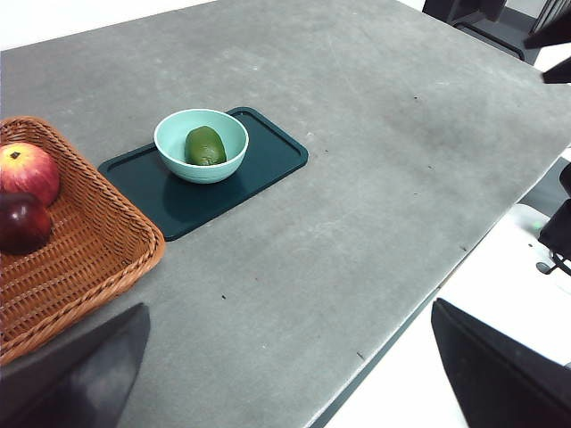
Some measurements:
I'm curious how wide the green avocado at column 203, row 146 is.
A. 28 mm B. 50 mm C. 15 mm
B
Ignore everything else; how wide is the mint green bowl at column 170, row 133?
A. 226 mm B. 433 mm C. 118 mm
C
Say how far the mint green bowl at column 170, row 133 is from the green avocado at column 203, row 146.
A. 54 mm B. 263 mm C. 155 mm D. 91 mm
A
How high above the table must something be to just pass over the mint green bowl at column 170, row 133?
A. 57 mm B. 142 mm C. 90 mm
A
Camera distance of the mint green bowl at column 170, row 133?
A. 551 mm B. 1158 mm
A
